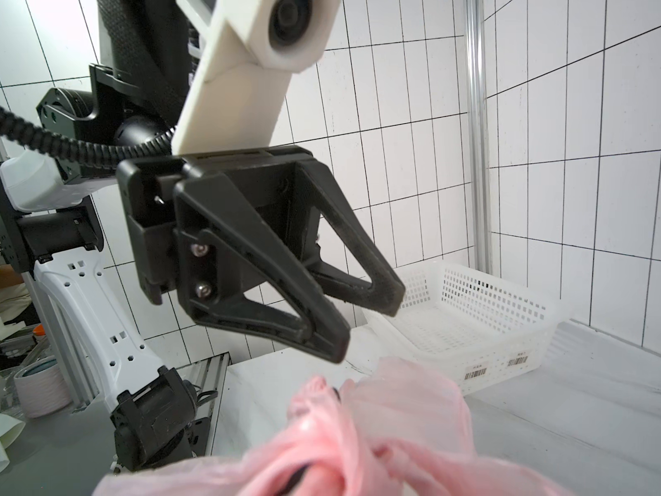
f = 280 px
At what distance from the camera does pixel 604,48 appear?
48.3 centimeters
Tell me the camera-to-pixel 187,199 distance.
9.9 centimeters
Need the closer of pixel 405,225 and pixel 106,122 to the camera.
pixel 106,122
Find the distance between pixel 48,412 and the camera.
52.2 centimeters
